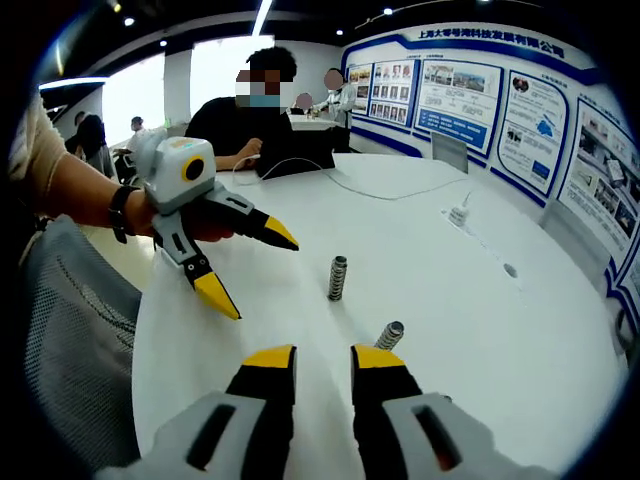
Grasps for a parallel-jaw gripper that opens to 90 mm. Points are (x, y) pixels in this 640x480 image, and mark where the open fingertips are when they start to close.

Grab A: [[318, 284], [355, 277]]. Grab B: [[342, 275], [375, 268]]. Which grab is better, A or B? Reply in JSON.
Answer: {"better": "A", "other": "finger_hits_object"}

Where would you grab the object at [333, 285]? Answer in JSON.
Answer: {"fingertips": [[319, 270], [356, 290]]}

